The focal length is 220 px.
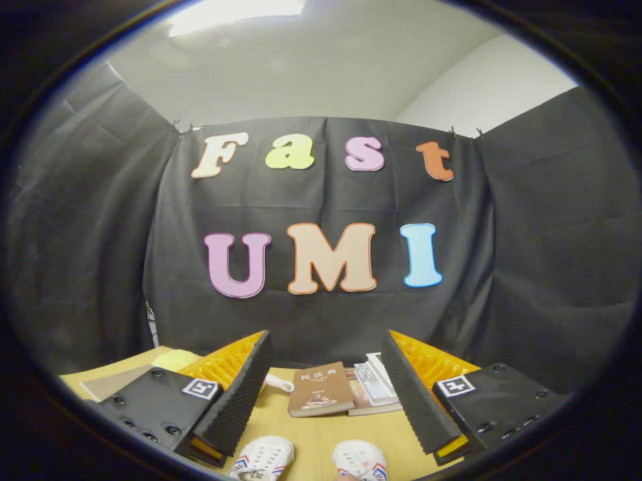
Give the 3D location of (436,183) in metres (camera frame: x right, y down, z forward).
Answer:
(0.589, -0.346, 0.988)

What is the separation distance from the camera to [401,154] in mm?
1024

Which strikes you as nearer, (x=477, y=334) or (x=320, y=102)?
(x=477, y=334)

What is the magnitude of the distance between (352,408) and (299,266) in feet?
2.127

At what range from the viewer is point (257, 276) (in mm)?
900

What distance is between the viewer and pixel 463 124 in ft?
3.882

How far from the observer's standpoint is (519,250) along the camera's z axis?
0.689 metres

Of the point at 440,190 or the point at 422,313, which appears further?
the point at 440,190

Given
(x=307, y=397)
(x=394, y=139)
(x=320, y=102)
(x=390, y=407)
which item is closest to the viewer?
(x=390, y=407)

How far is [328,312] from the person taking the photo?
2.836 feet

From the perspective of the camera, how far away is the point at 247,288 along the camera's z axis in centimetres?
88.8

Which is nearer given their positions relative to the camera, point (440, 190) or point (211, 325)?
point (211, 325)

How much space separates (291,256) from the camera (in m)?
0.917

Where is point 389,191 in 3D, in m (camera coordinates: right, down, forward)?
(0.320, -0.269, 0.978)

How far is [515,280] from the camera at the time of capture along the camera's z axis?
0.677 meters

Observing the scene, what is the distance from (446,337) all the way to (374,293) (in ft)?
1.403

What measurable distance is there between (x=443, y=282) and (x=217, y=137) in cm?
149.4

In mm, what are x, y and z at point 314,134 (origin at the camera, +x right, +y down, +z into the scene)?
(-41, -654, 1055)

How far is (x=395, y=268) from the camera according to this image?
0.900 m

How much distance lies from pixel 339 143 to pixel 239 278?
2.962 feet

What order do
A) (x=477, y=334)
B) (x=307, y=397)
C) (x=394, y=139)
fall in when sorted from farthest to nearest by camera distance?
1. (x=394, y=139)
2. (x=477, y=334)
3. (x=307, y=397)

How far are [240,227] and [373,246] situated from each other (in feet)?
1.968

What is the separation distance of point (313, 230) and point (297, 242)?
88 millimetres
